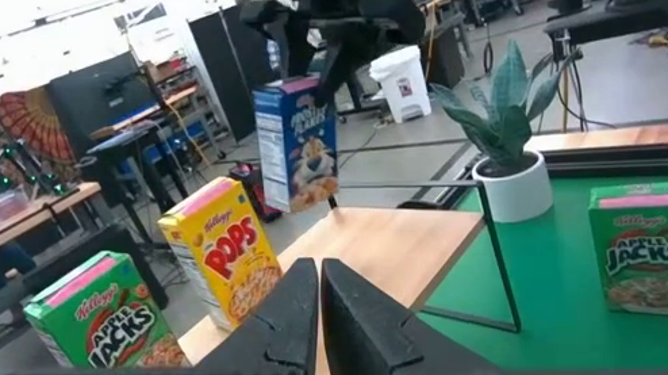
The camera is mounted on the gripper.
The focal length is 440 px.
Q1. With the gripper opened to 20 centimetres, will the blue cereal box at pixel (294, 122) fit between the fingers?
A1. Yes

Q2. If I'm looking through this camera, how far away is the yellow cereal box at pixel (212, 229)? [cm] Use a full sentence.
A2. The yellow cereal box at pixel (212, 229) sits 37.9 centimetres from the camera.

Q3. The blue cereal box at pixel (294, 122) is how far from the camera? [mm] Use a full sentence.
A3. The distance from the camera to the blue cereal box at pixel (294, 122) is 415 millimetres.

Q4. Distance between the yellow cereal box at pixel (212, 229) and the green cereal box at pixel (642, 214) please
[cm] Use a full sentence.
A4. Going straight from the yellow cereal box at pixel (212, 229) to the green cereal box at pixel (642, 214) covers 37.6 centimetres.

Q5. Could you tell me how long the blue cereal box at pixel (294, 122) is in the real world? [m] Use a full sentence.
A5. A ruler laid along the blue cereal box at pixel (294, 122) would read about 0.131 metres.

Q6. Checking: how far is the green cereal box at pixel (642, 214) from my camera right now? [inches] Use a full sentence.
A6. The camera is separated from the green cereal box at pixel (642, 214) by 14.9 inches.

